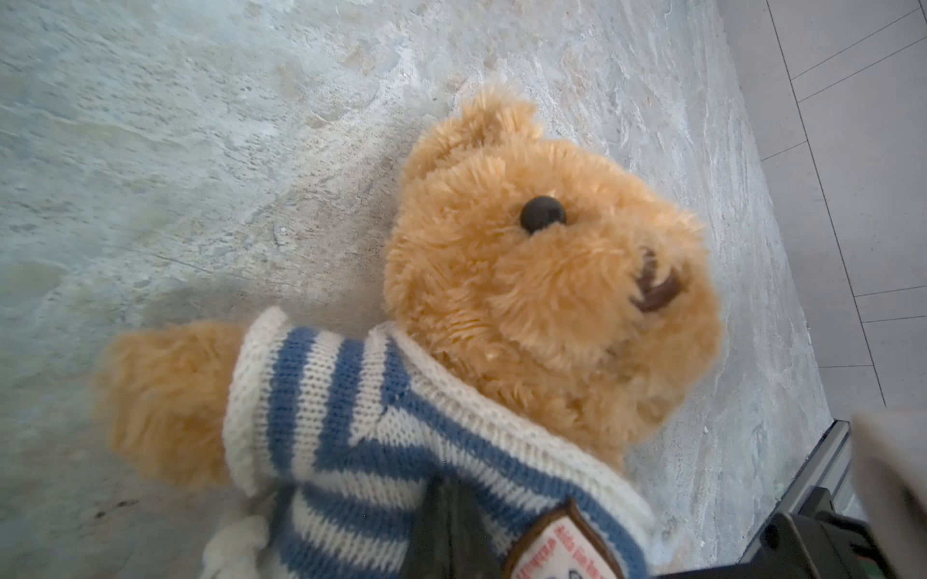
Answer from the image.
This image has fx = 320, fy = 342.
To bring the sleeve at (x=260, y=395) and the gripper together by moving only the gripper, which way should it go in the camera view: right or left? left
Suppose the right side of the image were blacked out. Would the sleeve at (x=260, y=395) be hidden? no
